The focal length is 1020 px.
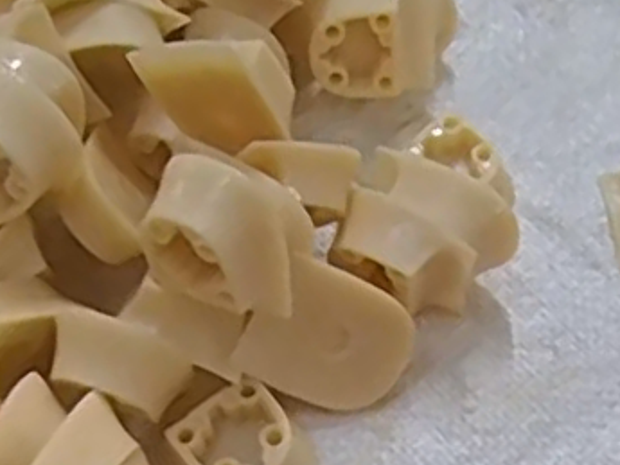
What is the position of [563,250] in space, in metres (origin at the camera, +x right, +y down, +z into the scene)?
(0.081, 0.006, 0.329)

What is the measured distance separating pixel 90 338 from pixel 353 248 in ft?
0.259

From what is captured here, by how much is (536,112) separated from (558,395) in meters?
0.106

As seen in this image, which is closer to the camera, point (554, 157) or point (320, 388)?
point (320, 388)

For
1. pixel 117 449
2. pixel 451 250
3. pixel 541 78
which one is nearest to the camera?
pixel 117 449

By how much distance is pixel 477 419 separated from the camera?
29.9 centimetres

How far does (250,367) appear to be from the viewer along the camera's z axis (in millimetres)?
289

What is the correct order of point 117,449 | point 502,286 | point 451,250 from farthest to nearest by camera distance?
point 502,286 > point 451,250 > point 117,449

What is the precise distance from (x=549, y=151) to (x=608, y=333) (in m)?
0.071

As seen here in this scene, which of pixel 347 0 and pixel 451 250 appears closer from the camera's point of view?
pixel 451 250

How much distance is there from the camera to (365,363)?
0.294 m

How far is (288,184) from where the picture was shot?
0.280 meters

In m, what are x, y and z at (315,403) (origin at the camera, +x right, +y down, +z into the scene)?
(0.002, 0.049, 0.296)

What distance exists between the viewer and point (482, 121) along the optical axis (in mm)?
357

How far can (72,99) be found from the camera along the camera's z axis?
11.32 inches

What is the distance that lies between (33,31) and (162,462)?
0.127 meters

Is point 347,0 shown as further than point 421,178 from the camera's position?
Yes

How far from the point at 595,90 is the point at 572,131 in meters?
0.020

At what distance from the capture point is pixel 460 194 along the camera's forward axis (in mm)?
292

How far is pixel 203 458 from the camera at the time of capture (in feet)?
0.936

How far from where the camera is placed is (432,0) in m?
0.339

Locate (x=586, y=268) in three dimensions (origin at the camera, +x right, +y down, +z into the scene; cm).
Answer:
(8.7, 1.1, 32.4)

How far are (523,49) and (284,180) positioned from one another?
0.445ft
